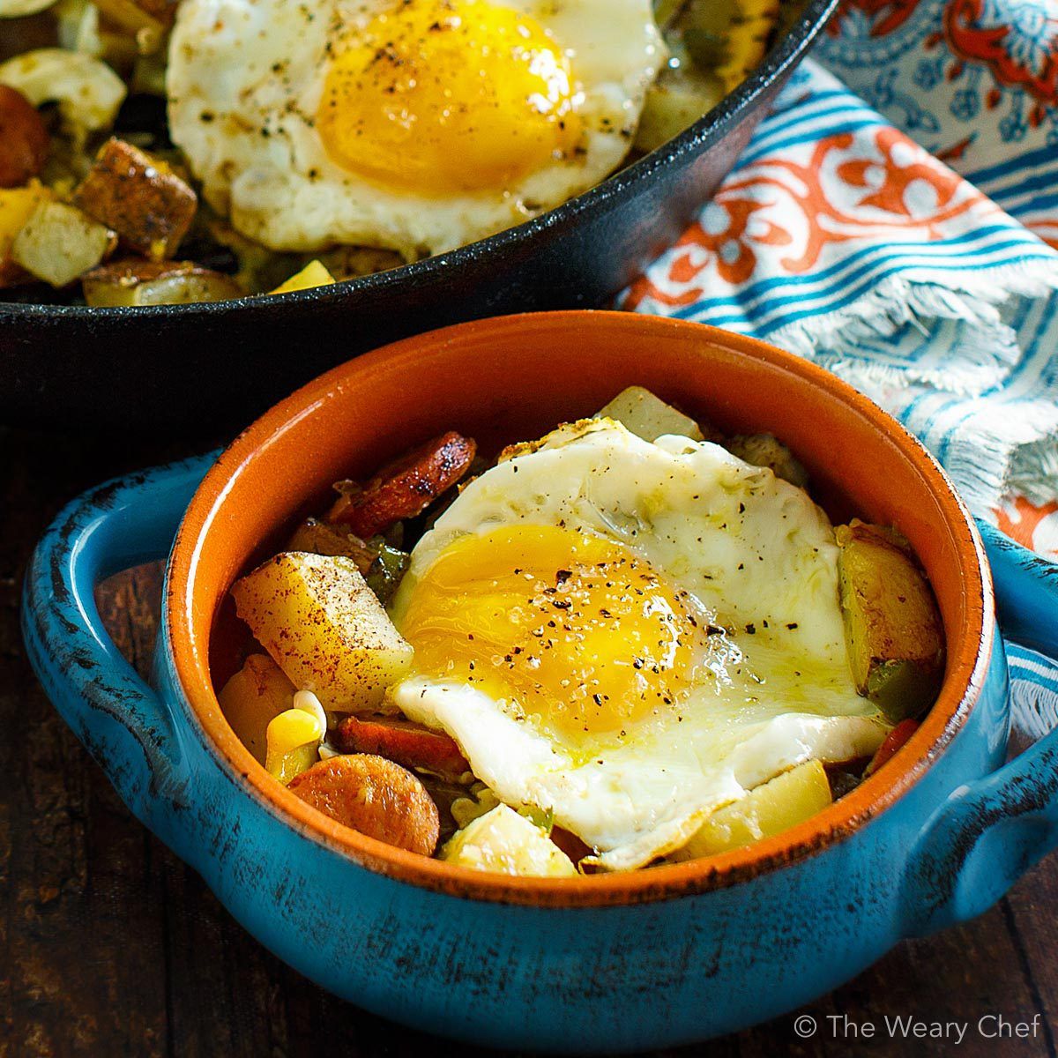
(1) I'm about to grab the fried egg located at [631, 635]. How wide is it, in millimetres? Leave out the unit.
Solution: 78
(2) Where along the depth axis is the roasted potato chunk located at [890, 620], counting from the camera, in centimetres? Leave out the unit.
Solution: 31.2
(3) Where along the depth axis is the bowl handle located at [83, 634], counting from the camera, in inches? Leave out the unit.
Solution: 12.6
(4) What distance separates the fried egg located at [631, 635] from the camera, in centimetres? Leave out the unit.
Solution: 31.5
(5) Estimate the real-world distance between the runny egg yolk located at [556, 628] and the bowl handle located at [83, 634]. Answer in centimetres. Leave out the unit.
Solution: 7.5
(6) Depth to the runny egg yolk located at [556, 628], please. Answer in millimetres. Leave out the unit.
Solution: 316
